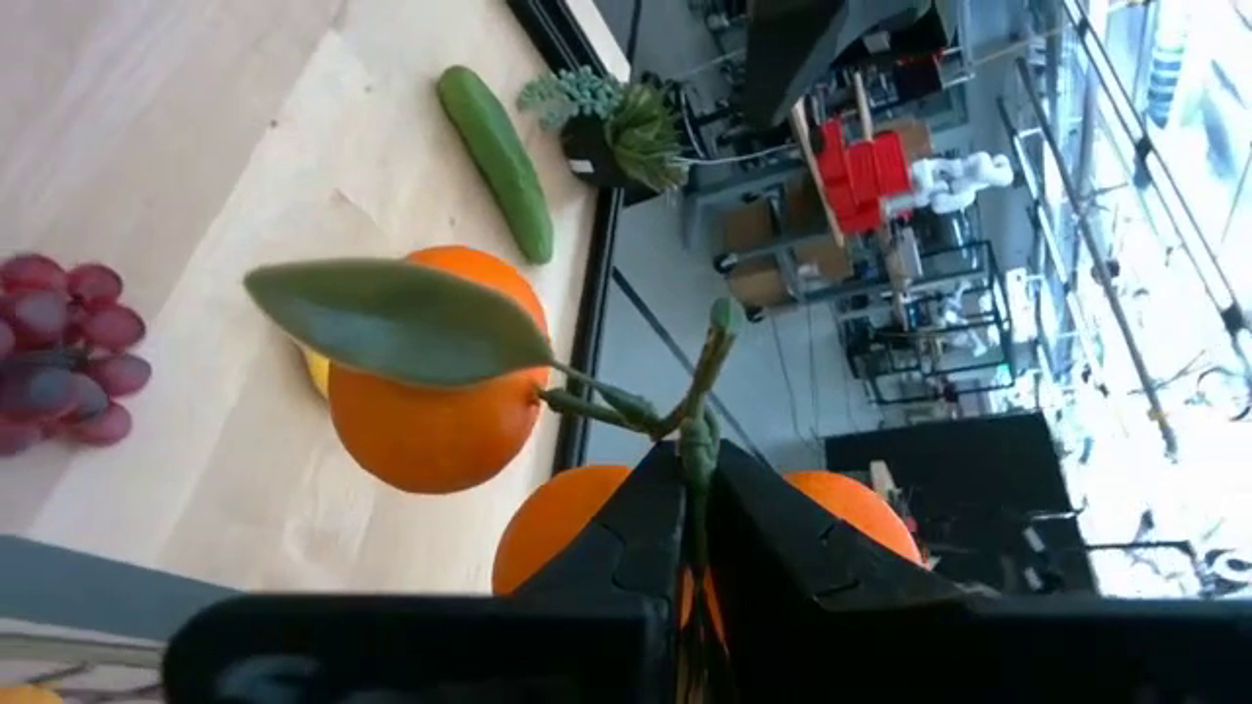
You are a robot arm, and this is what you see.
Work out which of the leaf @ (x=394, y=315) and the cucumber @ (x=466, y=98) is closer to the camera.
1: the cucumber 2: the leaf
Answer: 2
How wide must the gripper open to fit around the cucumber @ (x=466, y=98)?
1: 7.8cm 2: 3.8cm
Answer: 2
